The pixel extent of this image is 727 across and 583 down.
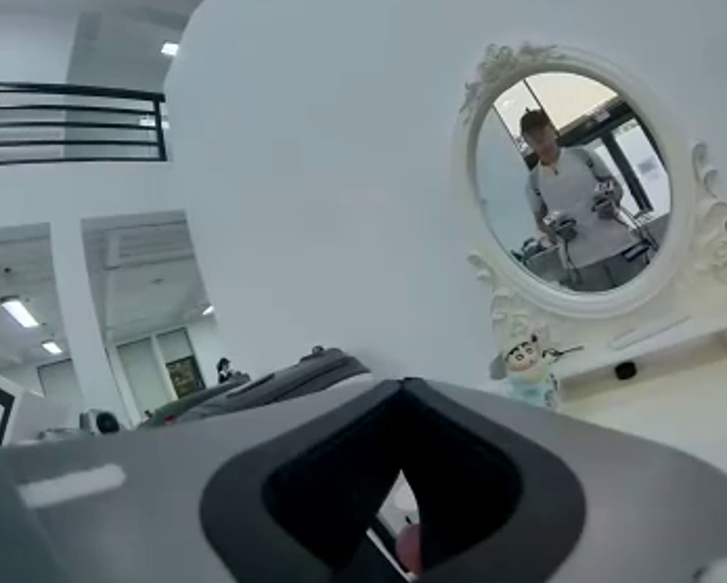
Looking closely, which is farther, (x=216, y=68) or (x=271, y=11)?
(x=216, y=68)

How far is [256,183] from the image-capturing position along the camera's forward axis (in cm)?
141.8

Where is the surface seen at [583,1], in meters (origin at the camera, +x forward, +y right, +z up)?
(0.426, 0.501, 0.652)

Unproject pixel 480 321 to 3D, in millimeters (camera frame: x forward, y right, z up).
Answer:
(828, 313, -89)

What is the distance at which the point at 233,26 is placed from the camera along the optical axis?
1388mm

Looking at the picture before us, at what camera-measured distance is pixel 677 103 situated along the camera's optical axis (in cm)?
38.4

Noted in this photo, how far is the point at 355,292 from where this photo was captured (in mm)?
1122

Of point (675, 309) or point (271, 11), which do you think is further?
point (271, 11)

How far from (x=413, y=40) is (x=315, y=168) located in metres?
0.573

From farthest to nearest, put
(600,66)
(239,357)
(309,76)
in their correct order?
(239,357)
(309,76)
(600,66)

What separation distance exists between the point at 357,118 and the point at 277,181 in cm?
51.0

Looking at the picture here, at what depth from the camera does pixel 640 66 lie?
40.9 cm

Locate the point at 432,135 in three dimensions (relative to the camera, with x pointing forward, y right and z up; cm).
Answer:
(78.5, 18.6, 42.8)

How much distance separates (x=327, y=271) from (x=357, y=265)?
155 mm

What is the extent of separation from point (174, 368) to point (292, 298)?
5.124 metres

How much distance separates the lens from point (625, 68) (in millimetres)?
433

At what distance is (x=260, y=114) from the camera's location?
1.308 metres

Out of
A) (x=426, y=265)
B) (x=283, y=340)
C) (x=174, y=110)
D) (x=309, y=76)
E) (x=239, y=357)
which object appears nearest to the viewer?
(x=426, y=265)

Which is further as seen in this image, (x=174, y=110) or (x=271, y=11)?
(x=174, y=110)

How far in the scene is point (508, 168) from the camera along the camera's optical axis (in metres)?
0.703

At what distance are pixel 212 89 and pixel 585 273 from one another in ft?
7.057

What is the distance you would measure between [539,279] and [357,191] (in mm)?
630

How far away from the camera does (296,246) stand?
4.238ft
